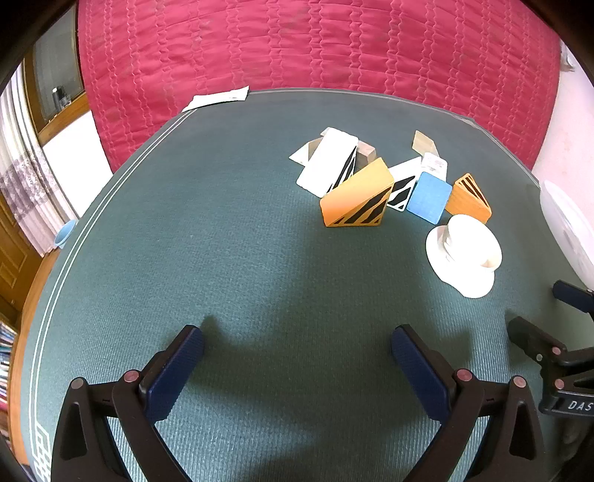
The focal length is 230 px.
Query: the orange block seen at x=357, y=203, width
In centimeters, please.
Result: 3.9 cm
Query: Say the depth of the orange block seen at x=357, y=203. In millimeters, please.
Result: 143 mm
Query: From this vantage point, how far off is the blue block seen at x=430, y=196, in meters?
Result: 0.159 m
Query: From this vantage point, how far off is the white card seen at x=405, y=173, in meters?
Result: 0.148 m
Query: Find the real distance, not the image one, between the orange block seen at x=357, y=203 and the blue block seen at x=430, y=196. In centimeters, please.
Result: 7.2 cm
